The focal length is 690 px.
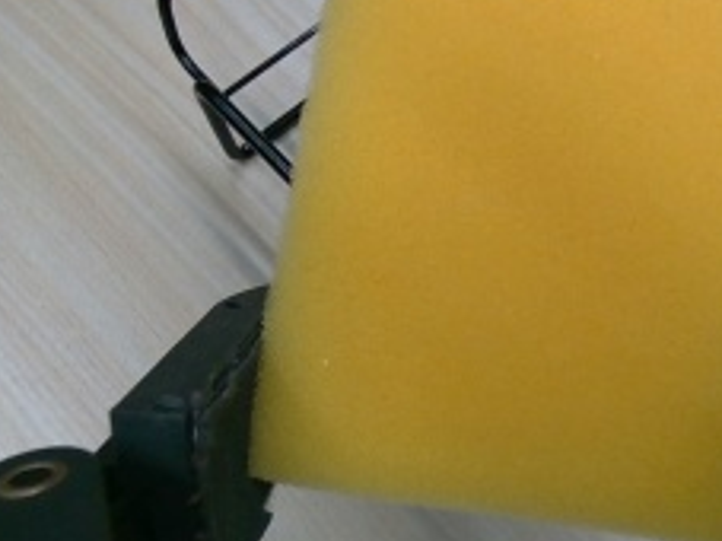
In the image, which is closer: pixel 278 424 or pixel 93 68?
pixel 278 424

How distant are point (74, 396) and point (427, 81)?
15.8 centimetres

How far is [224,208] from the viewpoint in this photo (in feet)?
0.719

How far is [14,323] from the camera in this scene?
0.210m

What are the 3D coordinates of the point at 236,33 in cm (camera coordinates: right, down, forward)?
(-4.0, -7.9, 24.1)

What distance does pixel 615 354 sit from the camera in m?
0.075

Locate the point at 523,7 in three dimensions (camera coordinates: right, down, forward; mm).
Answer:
(19, -31, 80)

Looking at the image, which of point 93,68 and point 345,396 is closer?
point 345,396

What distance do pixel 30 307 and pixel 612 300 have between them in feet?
0.595

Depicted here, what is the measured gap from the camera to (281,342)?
0.084 m

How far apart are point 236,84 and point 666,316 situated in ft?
0.551

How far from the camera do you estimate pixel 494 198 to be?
79mm

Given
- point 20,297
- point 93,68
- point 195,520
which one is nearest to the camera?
point 195,520

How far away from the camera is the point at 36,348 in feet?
0.680

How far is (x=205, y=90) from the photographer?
0.599 ft

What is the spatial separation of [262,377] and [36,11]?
0.210 metres

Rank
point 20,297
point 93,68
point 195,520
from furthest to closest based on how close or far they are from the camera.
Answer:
point 93,68 > point 20,297 > point 195,520

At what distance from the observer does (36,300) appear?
0.212 m

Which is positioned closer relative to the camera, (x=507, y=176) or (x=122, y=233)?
(x=507, y=176)

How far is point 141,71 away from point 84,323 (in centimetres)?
8.3

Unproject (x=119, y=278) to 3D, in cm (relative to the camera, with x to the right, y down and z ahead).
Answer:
(-6.8, 0.2, 21.3)

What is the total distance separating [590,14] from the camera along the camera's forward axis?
7.9 cm

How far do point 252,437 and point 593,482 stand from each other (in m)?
0.040
